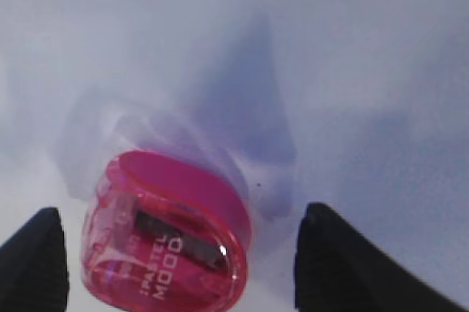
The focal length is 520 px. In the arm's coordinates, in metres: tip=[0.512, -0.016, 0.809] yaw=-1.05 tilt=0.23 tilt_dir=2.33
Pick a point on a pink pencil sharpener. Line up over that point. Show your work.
Pink pencil sharpener: pixel (164, 251)
Where the gripper would land: (177, 220)
Offset right in the image ≈ -0.002 m
Offset up in the image ≈ -0.006 m
Image right, in the arm's axes = (cos(yaw), sin(yaw)) = (cos(-1.05), sin(-1.05)) = (0.498, -0.867)
Image up, in the arm's axes = (-sin(yaw), cos(yaw)) = (0.867, 0.498)
Move = offset right * image right + offset up * image up = -0.002 * (0.498, -0.867) + (-0.006) * (0.867, 0.498) = (-0.006, -0.001) m
Target = tip + move = (0.512, -0.016) + (-0.006, -0.001) = (0.506, -0.017) m
Distance to move = sqrt((-0.006)^2 + (-0.001)^2) = 0.006 m
Lined up before the move (within 0.02 m)? 0.006 < 0.02, so yes
